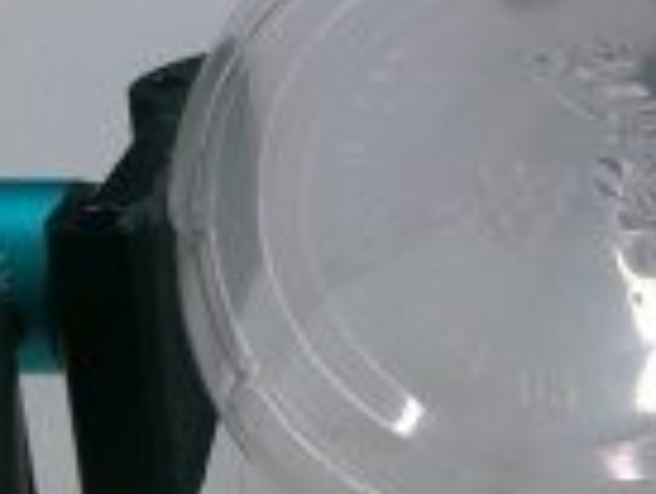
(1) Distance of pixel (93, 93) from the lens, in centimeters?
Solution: Close to 47.6 cm.
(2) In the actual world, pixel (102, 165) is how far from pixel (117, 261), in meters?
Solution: 0.373 m or so.
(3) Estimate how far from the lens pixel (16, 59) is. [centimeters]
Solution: Around 49.8 cm.
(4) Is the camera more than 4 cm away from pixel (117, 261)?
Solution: Yep
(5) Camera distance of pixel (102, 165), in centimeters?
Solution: Roughly 44.4 cm.
